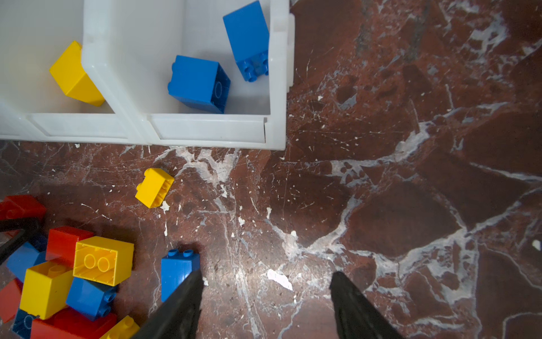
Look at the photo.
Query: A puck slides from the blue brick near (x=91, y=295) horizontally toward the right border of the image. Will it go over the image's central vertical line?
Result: Yes
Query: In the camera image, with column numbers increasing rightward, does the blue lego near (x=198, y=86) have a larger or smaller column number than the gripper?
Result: Smaller
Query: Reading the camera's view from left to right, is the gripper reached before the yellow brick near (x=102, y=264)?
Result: No
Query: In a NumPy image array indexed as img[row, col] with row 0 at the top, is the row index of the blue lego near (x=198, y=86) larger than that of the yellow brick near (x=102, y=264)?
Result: No
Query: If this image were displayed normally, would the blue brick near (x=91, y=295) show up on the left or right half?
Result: Left
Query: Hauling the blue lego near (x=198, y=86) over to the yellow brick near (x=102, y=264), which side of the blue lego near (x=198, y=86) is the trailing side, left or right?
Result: Right
